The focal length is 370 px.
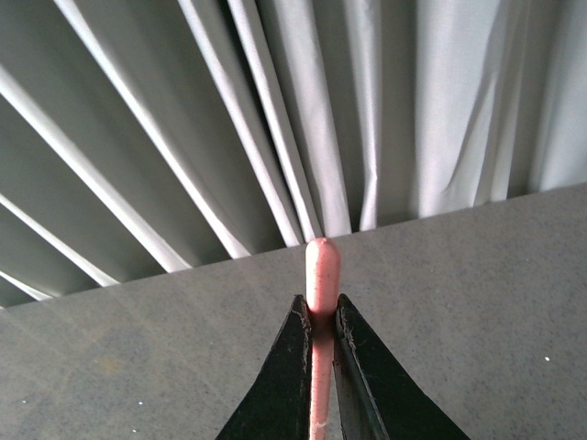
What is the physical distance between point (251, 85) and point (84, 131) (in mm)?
224

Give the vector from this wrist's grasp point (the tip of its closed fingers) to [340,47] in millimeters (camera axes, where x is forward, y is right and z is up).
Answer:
(298, 44, 216)

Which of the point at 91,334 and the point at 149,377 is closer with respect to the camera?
the point at 149,377

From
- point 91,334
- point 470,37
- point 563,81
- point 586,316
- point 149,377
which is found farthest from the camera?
point 91,334

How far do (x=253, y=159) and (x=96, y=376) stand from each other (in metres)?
0.41

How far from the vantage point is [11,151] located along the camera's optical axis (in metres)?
0.50

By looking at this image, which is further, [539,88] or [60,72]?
[539,88]

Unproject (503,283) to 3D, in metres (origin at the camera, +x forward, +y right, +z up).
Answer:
(0.466, 0.270, -0.077)

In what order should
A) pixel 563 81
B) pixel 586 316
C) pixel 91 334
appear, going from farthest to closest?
pixel 91 334 > pixel 563 81 > pixel 586 316

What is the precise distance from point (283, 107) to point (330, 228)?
22.5 centimetres

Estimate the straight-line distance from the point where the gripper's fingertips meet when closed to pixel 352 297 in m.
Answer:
0.43

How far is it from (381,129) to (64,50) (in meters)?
0.39

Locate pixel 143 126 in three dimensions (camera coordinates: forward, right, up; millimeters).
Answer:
(448, -185, 121)

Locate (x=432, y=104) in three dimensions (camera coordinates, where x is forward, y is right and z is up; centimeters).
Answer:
(44.0, 16.8, 14.4)

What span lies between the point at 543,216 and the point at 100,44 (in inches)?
23.57

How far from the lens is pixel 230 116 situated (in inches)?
17.78

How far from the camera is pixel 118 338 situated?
23.14 inches

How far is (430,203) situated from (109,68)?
0.46 metres

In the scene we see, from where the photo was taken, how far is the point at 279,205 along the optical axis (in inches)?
21.72

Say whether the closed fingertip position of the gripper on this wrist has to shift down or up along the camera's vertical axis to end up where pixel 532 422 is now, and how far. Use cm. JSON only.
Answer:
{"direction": "down", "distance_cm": 17.5}

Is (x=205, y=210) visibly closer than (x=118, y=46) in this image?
No

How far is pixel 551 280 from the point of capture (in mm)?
451

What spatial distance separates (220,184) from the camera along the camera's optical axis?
541 mm

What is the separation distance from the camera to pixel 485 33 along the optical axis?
0.36m

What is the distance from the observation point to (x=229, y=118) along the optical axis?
485 millimetres

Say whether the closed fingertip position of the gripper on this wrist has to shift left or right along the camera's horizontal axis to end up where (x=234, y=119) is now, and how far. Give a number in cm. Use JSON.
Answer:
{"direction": "left", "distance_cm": 8.1}

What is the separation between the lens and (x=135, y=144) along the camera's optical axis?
0.51 m
